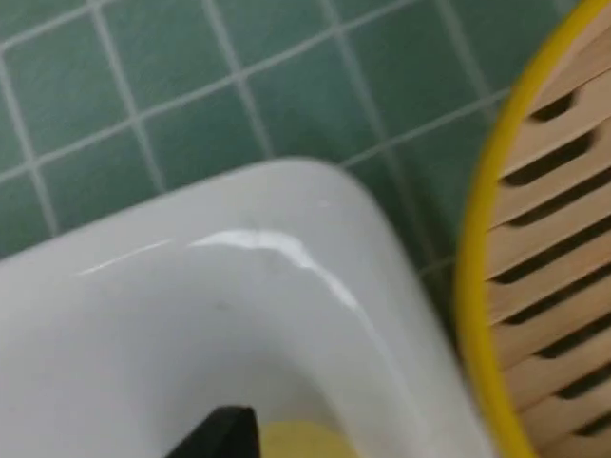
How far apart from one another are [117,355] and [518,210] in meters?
0.147

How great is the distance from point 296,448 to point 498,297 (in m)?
0.078

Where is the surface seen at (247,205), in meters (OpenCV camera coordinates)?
(-0.019, -0.008, 0.296)

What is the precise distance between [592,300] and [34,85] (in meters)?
0.220

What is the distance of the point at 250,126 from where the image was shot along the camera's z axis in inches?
12.73

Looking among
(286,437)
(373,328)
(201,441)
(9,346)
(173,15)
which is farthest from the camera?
(173,15)

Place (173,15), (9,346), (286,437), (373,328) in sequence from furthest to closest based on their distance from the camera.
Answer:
(173,15) > (9,346) > (373,328) > (286,437)

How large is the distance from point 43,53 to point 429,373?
0.191 m

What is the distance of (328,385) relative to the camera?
0.294m

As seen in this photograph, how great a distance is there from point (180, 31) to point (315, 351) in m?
0.133

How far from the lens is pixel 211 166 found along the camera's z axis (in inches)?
12.70

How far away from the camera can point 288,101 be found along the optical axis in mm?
323

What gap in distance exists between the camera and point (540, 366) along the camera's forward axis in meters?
0.266

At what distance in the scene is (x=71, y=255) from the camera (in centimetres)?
30.4

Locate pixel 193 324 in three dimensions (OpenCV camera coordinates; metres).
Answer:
(-0.039, 0.033, 0.307)

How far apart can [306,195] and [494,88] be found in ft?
0.269

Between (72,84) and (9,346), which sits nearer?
(9,346)

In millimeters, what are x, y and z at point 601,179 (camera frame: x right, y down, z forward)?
(97, -16, 274)

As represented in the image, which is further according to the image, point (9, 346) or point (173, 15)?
point (173, 15)

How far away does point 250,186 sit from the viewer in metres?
0.293

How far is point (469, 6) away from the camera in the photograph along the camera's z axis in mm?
318

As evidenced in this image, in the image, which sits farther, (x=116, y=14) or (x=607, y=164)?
(x=116, y=14)

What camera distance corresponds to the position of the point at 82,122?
0.335m
